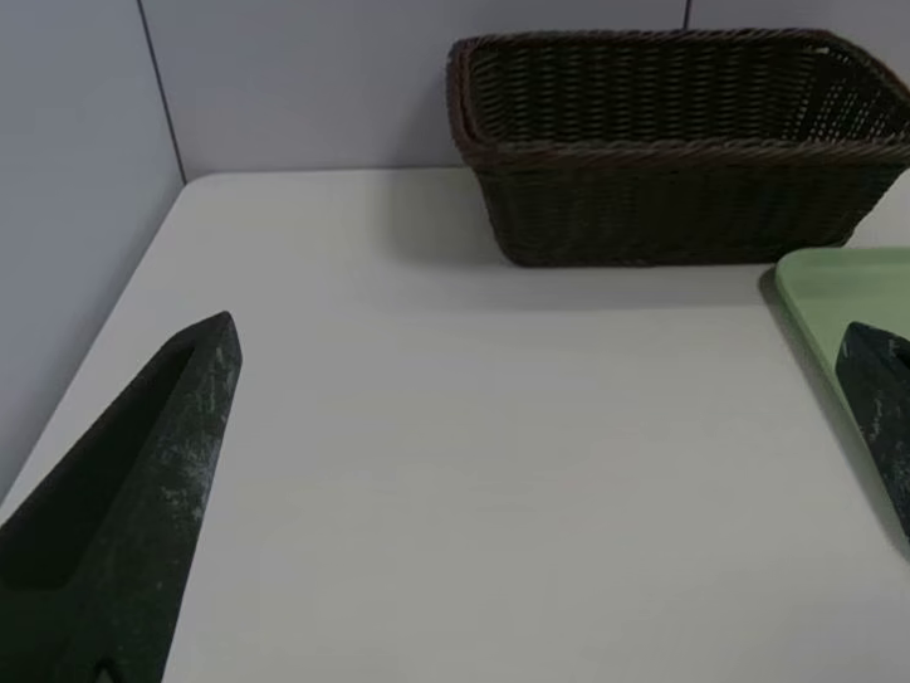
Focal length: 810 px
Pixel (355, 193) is 0.0 inches above the tabletop.
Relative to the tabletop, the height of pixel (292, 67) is 3.4 inches.
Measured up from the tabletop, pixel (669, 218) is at 1.8 inches.
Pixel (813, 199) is 2.4 inches above the tabletop.
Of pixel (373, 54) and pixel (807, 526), pixel (807, 526) is lower.
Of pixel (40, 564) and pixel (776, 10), pixel (776, 10) is lower.
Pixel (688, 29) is 4.2 inches above the tabletop.
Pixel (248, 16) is 4.9 inches above the tabletop.
